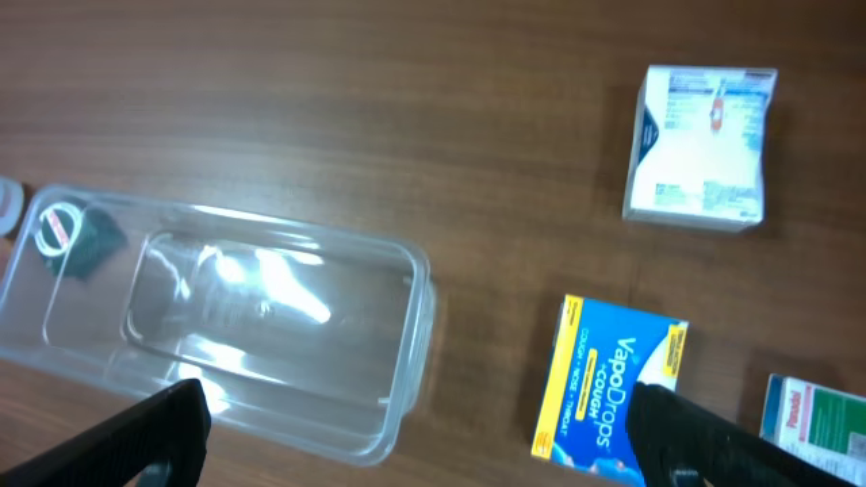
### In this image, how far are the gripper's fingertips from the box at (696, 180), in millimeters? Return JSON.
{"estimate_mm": 278}

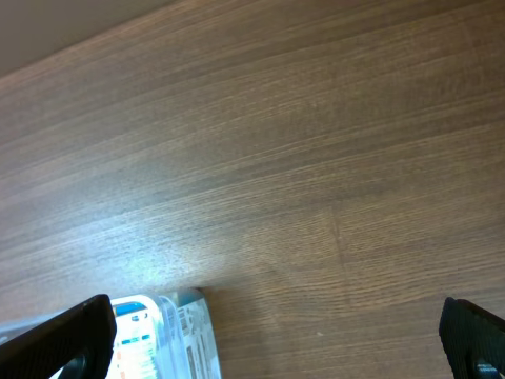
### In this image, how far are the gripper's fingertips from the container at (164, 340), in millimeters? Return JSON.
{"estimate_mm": 217}

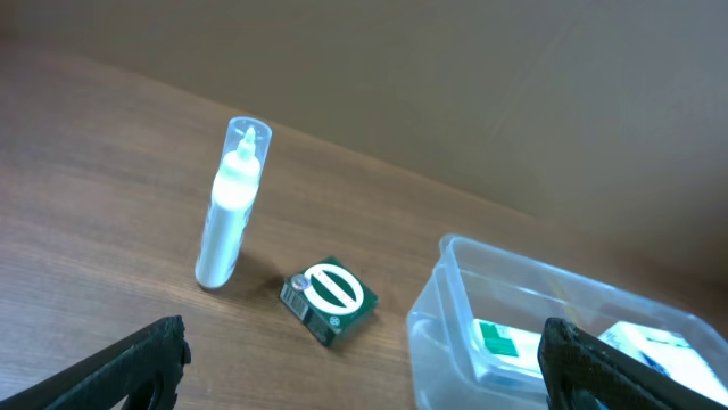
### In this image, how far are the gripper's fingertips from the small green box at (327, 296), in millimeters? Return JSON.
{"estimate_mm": 222}

